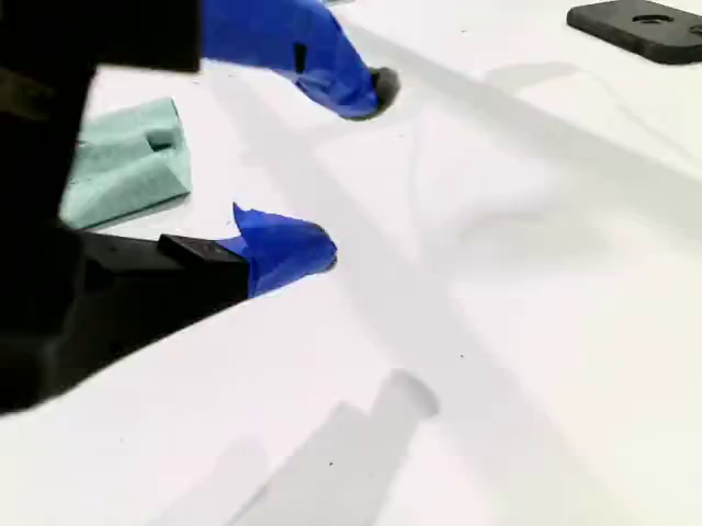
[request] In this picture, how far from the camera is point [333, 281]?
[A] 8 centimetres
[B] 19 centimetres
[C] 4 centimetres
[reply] B
